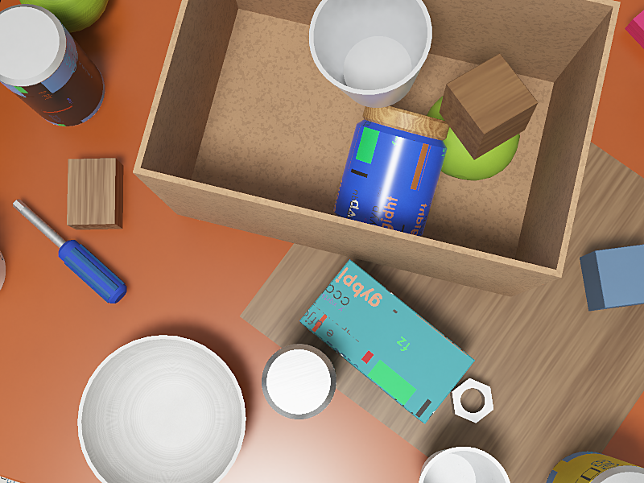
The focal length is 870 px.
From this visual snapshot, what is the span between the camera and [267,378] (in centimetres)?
61.2

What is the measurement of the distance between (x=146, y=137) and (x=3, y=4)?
29.7 cm

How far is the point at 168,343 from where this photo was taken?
0.71m

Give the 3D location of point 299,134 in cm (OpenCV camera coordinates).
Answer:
(-2.0, -9.5, 77.1)

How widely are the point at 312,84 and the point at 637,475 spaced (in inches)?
16.39

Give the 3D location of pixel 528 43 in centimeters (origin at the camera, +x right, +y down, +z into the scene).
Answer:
(16.8, -16.1, 70.5)

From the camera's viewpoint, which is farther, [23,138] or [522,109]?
[23,138]

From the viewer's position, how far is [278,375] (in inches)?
24.12

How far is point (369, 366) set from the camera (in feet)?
2.21

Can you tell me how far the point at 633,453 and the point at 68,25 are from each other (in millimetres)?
605

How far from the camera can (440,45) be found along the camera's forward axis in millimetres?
756

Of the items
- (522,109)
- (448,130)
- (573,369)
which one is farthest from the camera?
(573,369)

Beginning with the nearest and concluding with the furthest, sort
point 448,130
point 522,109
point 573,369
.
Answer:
1. point 522,109
2. point 448,130
3. point 573,369

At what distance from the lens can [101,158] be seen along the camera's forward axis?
0.75m

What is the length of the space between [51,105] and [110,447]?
0.939 ft

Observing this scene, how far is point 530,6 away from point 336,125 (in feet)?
0.68

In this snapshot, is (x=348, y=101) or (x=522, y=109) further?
(x=348, y=101)

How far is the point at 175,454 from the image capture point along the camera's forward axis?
73.4 centimetres

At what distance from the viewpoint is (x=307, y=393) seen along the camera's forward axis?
611 millimetres

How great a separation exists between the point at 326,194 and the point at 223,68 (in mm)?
148

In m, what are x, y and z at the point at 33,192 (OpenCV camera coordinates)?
(-0.256, -0.043, 0.772)

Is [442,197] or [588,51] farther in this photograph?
[442,197]

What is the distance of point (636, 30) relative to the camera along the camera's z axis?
77.1 centimetres
